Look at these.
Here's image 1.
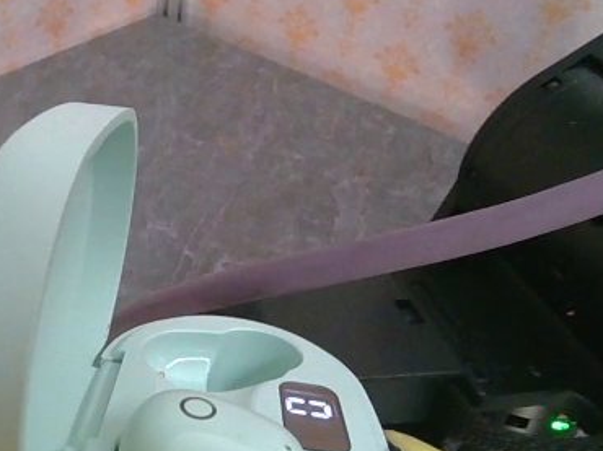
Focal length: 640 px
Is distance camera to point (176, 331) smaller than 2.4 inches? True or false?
False.
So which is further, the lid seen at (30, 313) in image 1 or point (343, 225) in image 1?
Between the lid seen at (30, 313) in image 1 and point (343, 225) in image 1, the object deeper in the scene is point (343, 225) in image 1.
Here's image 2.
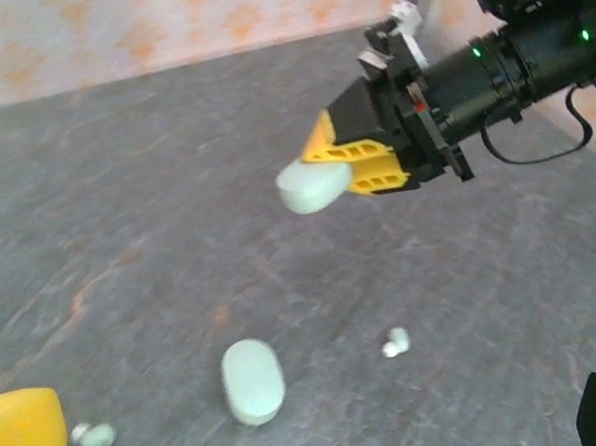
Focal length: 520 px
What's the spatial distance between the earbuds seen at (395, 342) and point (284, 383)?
The earbuds seen at (395, 342) and point (284, 383) are 4 inches apart.
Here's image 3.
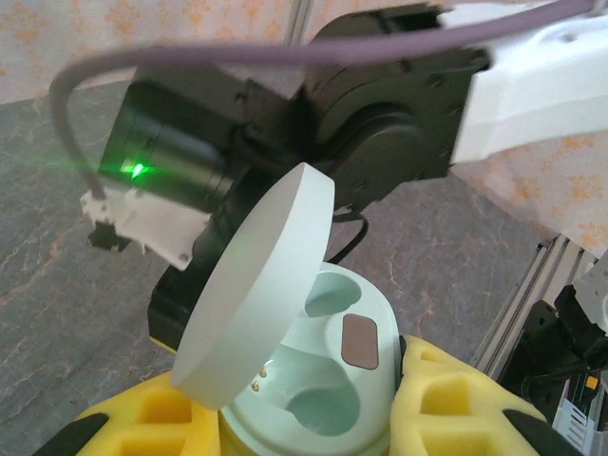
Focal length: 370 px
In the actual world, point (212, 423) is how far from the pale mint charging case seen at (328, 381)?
A straight line from point (212, 423) to the pale mint charging case seen at (328, 381) would be 1 inch long.
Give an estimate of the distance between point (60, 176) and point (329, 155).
The distance of point (60, 176) from point (329, 155) is about 18 inches.
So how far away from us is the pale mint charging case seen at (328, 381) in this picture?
From where the picture was taken, the pale mint charging case seen at (328, 381) is about 3 inches away.
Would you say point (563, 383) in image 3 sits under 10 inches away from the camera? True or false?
False.
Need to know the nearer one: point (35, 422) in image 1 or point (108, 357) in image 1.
Of point (108, 357) in image 1 and point (35, 422) in image 1, the one nearer the lens is point (35, 422) in image 1.
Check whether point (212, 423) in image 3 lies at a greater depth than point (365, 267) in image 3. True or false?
False.
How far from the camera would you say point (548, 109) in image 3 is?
Along the camera's viewing axis, point (548, 109) in image 3 is 6 inches out.
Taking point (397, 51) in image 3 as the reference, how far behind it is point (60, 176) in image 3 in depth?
How much farther point (60, 176) in image 3 is than point (397, 51) in image 3 from the camera: 13 inches.
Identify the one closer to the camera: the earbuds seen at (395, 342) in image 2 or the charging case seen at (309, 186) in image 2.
For the earbuds seen at (395, 342) in image 2 versus the charging case seen at (309, 186) in image 2, closer to the camera is the charging case.
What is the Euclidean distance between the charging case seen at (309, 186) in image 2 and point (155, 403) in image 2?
A straight line from the charging case seen at (309, 186) in image 2 to point (155, 403) in image 2 would be 8 inches long.
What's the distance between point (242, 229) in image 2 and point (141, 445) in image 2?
Point (242, 229) in image 2 and point (141, 445) in image 2 sit about 8 inches from each other.
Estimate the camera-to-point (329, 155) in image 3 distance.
Measured from the camera, point (329, 155) in image 3 is 7 inches away.
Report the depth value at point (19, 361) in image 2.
The estimated depth of point (19, 361) in image 2 from the camera is 15 inches.
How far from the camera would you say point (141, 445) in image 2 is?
Point (141, 445) in image 2 sits 14 inches from the camera.
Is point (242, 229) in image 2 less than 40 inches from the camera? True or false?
True.
